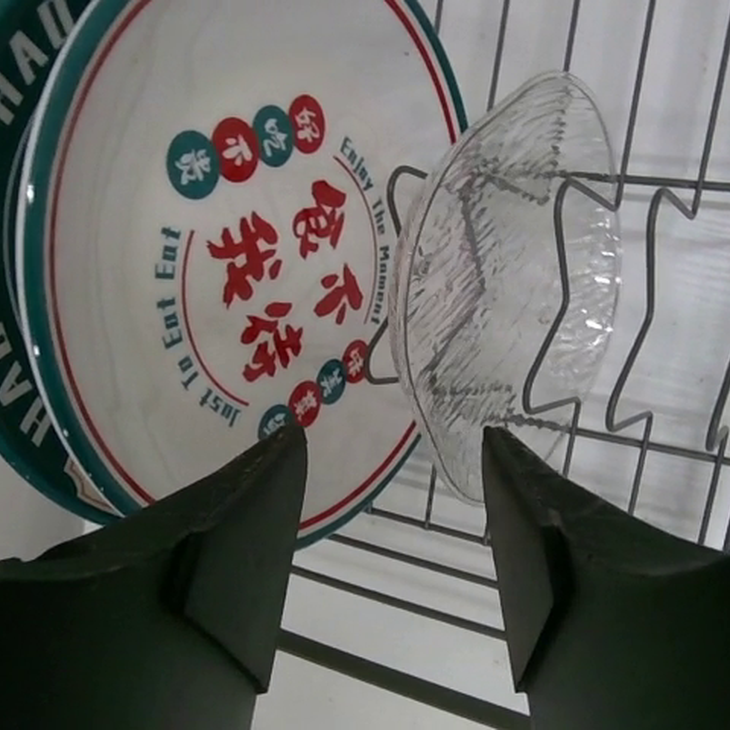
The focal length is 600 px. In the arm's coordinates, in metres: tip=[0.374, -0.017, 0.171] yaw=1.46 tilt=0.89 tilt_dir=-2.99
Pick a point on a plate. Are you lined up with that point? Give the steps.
Plate: pixel (219, 140)
Where the gripper would land, going straight down: (496, 394)
Gap right in the image ~ -0.053 m
Gap up in the image ~ 0.083 m
Image right, in the arm's axes = (cos(yaw), sin(yaw)) = (cos(1.46), sin(1.46)) = (0.111, 0.994)
Image up, in the arm's axes = (-sin(yaw), cos(yaw)) = (-0.994, 0.111)
Move = gap right * image right + gap up * image up = -0.053 * (0.111, 0.994) + 0.083 * (-0.994, 0.111) = (-0.088, -0.043) m
Target = tip + move = (0.374, -0.017) + (-0.088, -0.043) = (0.286, -0.060) m
Distance to move = sqrt((-0.088)**2 + (-0.043)**2) = 0.098 m
Lined up (within 0.02 m)? 0.098 >= 0.02, so no
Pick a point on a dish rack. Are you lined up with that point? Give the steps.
Dish rack: pixel (727, 417)
Where the gripper would land, going straight down: (496, 394)
Gap right in the image ~ 0.104 m
Gap up in the image ~ -0.009 m
Image right, in the arm's axes = (cos(yaw), sin(yaw)) = (cos(1.46), sin(1.46)) = (0.111, 0.994)
Image up, in the arm's axes = (-sin(yaw), cos(yaw)) = (-0.994, 0.111)
Move = gap right * image right + gap up * image up = 0.104 * (0.111, 0.994) + (-0.009) * (-0.994, 0.111) = (0.020, 0.102) m
Target = tip + move = (0.374, -0.017) + (0.020, 0.102) = (0.394, 0.085) m
Distance to move = sqrt(0.020**2 + 0.102**2) = 0.104 m
Lined up (within 0.02 m)? 0.104 >= 0.02, so no
